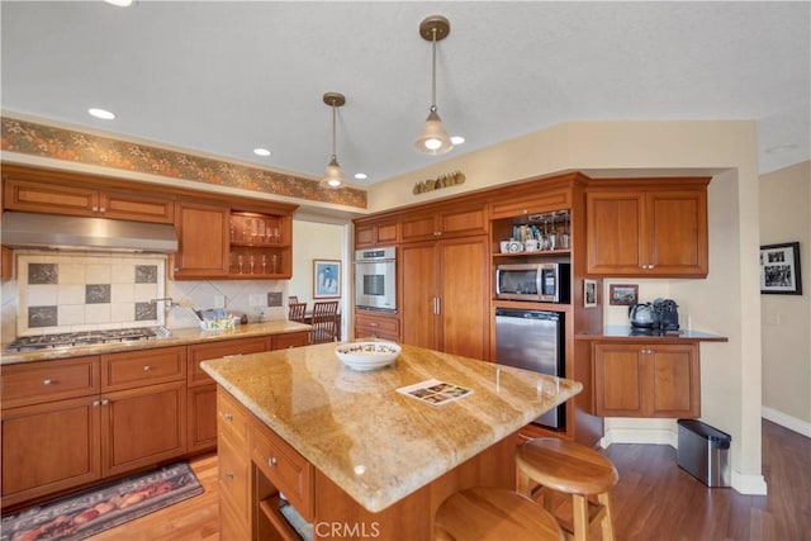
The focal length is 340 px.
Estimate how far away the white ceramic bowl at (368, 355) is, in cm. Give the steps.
Edges: (335, 355), (401, 352)
True size ≈ 32.2 cm
Size in the image = √((401 − 335)² + (355 − 352)²) = 66 px
Depth = focal length × true size / size in the image = 340 × 32.2 / 66 = 165.9 cm
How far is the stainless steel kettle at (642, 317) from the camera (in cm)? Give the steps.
Edges: (628, 316), (657, 316)
True size ≈ 24.1 cm
Size in the image = 657 − 628 = 29 px
Depth = focal length × true size / size in the image = 340 × 24.1 / 29 = 282.6 cm
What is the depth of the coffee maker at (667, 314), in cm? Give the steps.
Edges: (666, 298), (666, 331)
True size ≈ 27.7 cm
Size in the image = 331 − 298 = 33 px
Depth = focal length × true size / size in the image = 340 × 27.7 / 33 = 285.4 cm
